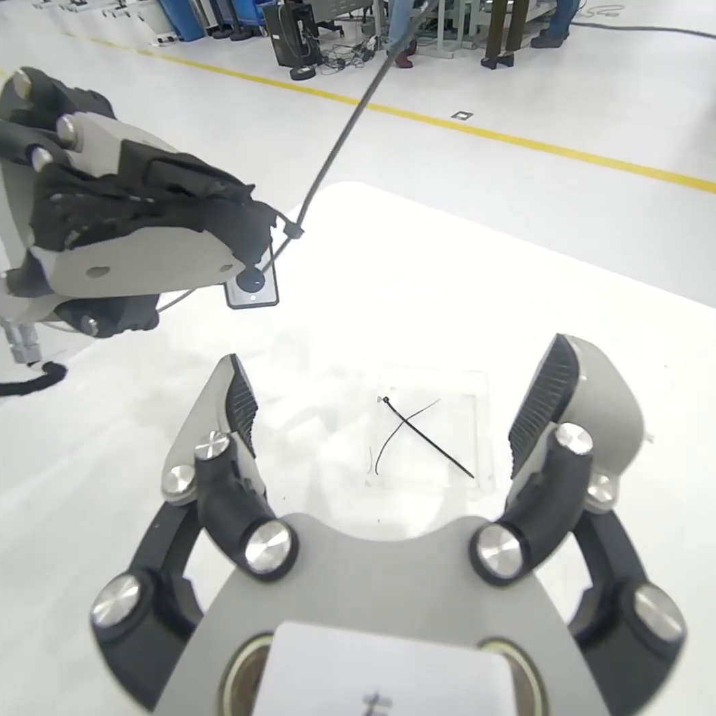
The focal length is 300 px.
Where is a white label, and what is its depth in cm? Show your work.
Pixel: (320, 670)
Edges: (265, 669), (509, 669)
Size in pixels = 509 − 265 = 244 px
True size ≈ 3.5 cm
Depth = focal length × true size ÷ size in pixels = 300 × 3.5 ÷ 244 = 4.3 cm
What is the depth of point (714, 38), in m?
2.52
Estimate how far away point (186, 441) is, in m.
0.08
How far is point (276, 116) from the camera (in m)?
2.46
